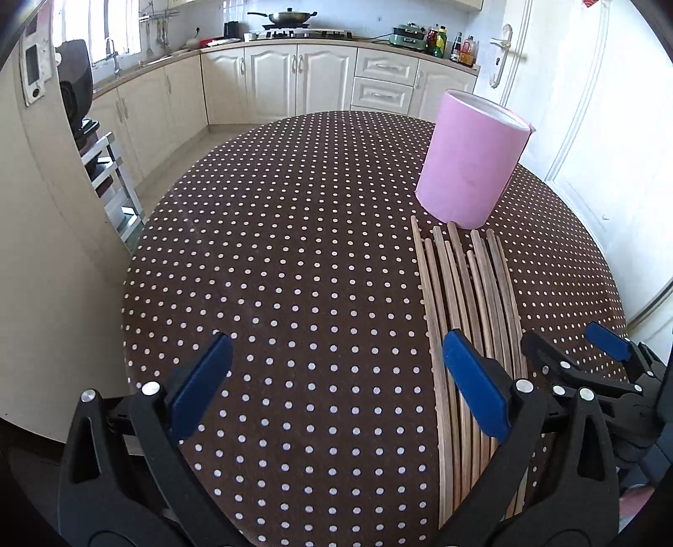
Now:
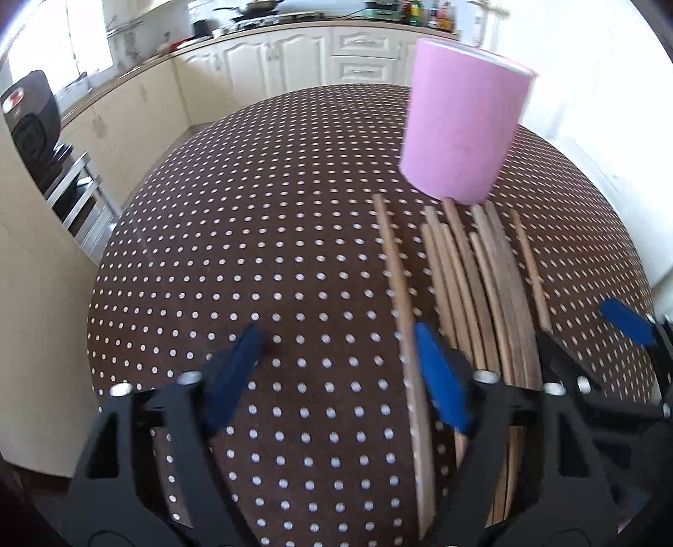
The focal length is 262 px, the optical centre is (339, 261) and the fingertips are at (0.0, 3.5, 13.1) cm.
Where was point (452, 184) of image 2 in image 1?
[457, 210]
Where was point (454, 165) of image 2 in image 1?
[461, 196]
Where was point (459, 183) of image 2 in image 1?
[463, 211]
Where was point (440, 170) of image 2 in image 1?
[450, 198]
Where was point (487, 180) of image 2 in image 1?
[486, 211]
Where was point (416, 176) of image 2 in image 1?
[427, 201]
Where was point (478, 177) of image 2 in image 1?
[478, 208]
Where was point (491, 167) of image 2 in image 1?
[490, 201]
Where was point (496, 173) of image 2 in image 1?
[493, 206]
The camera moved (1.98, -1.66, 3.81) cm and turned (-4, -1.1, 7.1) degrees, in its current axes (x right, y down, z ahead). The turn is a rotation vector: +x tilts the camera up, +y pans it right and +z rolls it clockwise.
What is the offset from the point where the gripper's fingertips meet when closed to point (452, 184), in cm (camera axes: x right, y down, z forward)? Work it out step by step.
Match in image 1: (457, 210)
Lens distortion: too large to triangulate
Depth ≈ 16.4 cm
Right of the camera ≈ 7.9 cm
Down from the camera ≈ -5.4 cm
From the fingertips = (right, down, depth) - fingertips = (7.9, -5.4, 16.4) - (0.0, 3.5, 13.1) = (7.9, -8.9, 3.3) cm
Is that point where the fingertips would close? no
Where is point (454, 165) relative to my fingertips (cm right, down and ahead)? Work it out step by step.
Match in image 1: (461, 196)
Lens distortion: too large to triangulate
Depth ≈ 15.3 cm
Right of the camera ≈ 7.6 cm
Down from the camera ≈ -6.3 cm
From the fingertips = (right, down, depth) - fingertips = (7.6, -6.3, 15.3) - (0.0, 3.5, 13.1) = (7.6, -9.8, 2.2) cm
Is that point where the fingertips would close? no
